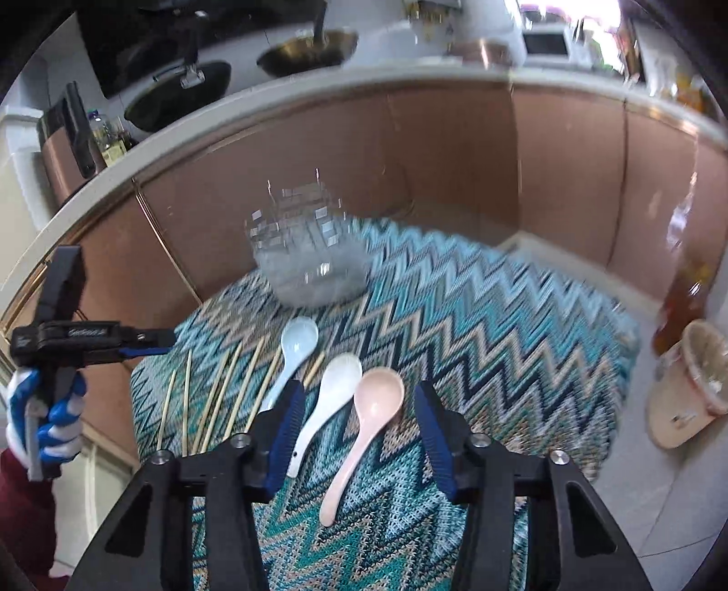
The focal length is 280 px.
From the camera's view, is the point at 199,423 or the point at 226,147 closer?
the point at 199,423

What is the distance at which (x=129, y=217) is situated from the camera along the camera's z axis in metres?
0.34

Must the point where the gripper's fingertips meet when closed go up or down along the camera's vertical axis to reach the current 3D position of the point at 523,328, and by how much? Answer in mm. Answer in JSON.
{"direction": "up", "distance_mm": 23}

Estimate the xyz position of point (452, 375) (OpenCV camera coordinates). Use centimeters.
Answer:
(9.2, 5.8, 26.1)

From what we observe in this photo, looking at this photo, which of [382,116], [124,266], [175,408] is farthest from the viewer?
[382,116]

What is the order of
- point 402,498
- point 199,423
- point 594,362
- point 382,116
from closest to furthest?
point 402,498 → point 594,362 → point 199,423 → point 382,116

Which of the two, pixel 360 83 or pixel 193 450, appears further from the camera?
pixel 360 83

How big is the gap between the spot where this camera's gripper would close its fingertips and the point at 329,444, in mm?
143

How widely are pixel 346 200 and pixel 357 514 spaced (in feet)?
1.84

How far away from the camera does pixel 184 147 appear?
343mm

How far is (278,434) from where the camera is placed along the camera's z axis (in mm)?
84

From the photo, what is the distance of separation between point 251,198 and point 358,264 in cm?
28.7

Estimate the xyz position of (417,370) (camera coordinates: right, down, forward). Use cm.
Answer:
(5.9, 5.5, 27.9)

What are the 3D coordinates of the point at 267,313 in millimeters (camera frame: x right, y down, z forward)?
(-145, -5, 425)

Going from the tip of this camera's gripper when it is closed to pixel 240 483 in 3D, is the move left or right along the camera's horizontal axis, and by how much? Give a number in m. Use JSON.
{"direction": "left", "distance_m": 0.033}

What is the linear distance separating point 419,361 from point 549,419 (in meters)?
0.15

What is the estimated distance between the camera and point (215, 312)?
0.47m

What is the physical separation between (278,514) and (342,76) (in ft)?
2.26

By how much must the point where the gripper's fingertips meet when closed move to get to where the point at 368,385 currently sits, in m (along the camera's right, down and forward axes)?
(0.007, 0.030, 0.135)

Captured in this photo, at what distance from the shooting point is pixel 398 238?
0.48 metres

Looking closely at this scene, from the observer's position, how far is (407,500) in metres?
0.18

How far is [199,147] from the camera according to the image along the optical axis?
0.36m

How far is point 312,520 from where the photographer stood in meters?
0.19

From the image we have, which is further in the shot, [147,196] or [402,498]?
[147,196]

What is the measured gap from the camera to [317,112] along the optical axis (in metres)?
0.43

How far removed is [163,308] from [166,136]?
32.8 centimetres

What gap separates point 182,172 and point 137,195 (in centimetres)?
9.3
